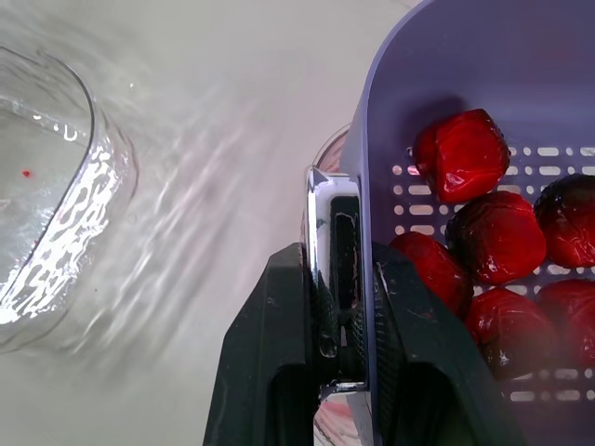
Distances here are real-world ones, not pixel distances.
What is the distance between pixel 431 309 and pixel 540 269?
0.311 feet

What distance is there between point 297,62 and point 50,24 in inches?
6.36

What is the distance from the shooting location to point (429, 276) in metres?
0.12

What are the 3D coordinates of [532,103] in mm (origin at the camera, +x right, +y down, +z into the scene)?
(86, -44, 133)

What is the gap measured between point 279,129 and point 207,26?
0.09 meters

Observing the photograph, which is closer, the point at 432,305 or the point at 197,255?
the point at 432,305

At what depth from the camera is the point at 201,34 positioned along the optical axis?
24.5cm

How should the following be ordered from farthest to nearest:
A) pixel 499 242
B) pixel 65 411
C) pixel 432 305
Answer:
pixel 65 411 > pixel 499 242 > pixel 432 305

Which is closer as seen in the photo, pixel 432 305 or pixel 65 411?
pixel 432 305

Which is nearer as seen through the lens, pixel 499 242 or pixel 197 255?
pixel 499 242

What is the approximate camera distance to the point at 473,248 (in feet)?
0.39

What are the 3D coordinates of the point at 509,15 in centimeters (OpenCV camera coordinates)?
(5.3, -5.2, 9.0)

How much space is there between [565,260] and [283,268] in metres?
0.11

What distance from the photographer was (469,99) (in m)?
0.13

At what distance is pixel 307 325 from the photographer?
0.209 ft

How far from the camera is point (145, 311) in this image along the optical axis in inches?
8.44

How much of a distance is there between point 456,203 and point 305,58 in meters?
0.17

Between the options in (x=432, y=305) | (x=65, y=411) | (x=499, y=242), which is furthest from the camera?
(x=65, y=411)

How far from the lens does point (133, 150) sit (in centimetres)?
22.6

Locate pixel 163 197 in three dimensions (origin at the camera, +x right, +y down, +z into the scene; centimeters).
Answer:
(-8.3, -1.5, 22.4)

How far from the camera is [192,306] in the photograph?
8.53 inches

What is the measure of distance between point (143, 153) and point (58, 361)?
0.13m

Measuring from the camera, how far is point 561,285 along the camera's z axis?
12.9 cm
